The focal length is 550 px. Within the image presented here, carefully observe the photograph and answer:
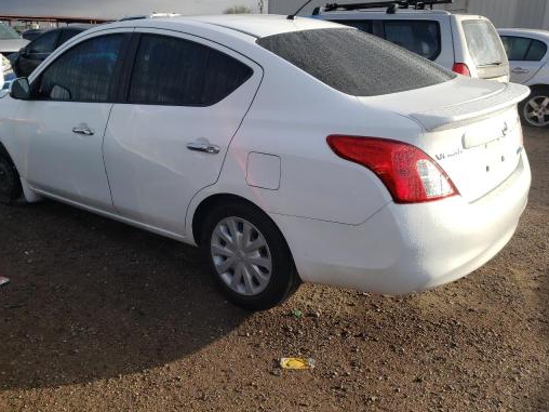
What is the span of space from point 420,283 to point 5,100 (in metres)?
3.75

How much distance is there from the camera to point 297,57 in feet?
9.95

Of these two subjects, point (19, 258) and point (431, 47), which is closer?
point (19, 258)

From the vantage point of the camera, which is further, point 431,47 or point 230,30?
point 431,47

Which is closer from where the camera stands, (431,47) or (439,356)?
(439,356)

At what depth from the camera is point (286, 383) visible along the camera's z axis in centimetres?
274

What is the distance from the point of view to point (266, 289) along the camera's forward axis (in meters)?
3.11

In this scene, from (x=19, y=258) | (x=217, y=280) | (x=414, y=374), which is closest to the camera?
(x=414, y=374)

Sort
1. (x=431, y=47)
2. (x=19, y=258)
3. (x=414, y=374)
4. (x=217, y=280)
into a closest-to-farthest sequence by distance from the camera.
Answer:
(x=414, y=374) → (x=217, y=280) → (x=19, y=258) → (x=431, y=47)

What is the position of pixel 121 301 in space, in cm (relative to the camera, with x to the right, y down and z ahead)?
(-96, 59, 344)

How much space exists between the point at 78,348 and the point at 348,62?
2182 millimetres

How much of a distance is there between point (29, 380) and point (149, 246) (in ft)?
5.28

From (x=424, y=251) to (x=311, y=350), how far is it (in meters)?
0.87

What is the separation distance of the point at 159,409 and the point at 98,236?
214cm

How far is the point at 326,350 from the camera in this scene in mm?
3001

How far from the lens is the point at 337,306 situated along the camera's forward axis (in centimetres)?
342

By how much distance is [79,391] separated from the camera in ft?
8.69

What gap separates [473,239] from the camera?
107 inches

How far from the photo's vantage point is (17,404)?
2.55 metres

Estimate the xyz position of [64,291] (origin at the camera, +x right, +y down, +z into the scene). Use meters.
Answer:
(-1.35, 0.55, 3.54)

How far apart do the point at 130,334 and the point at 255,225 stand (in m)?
0.95

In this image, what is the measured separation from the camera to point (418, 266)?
2.58 meters

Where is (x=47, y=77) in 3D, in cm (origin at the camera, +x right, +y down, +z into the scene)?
(-178, -100, 423)
